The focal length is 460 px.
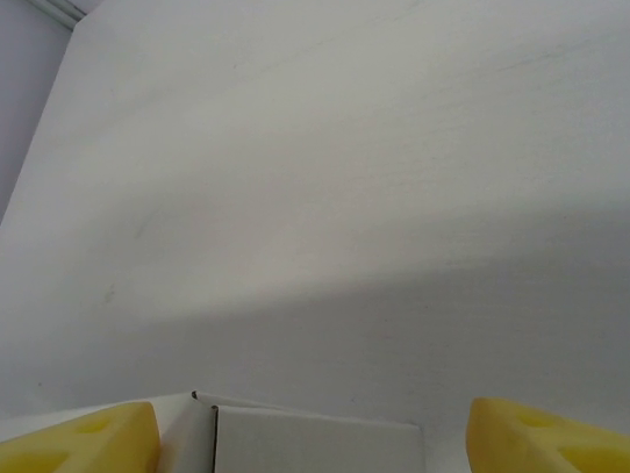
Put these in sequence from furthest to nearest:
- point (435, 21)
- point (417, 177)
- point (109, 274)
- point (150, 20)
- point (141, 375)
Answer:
point (150, 20) > point (109, 274) > point (141, 375) > point (435, 21) > point (417, 177)

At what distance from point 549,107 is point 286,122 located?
5.81 inches

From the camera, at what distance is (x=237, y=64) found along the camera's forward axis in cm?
33.8

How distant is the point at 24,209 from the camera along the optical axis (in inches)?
21.57

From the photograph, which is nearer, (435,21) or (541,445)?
(541,445)

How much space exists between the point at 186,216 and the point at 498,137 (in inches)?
8.11

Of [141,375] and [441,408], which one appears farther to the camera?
[141,375]

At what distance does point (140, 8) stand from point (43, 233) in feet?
0.915

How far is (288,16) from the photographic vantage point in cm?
31.6

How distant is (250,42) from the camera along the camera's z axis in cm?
33.7

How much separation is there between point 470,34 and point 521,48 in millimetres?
28

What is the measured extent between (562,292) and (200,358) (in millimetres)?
184

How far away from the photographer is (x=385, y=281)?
0.641 ft

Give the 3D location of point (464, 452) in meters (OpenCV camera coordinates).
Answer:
(0.051, 0.073, 0.152)

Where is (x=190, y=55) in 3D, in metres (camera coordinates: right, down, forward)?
(-0.109, -0.158, 0.396)

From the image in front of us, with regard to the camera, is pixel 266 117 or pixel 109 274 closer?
pixel 266 117

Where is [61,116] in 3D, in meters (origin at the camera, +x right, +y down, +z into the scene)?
(-0.330, -0.156, 0.582)

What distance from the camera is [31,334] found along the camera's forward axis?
408mm

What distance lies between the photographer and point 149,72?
44.1 centimetres

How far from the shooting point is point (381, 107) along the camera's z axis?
0.232 meters

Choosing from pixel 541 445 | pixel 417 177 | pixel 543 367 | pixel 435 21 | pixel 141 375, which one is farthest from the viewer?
pixel 141 375

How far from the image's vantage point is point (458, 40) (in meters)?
0.216

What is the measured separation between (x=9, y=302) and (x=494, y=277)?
500mm
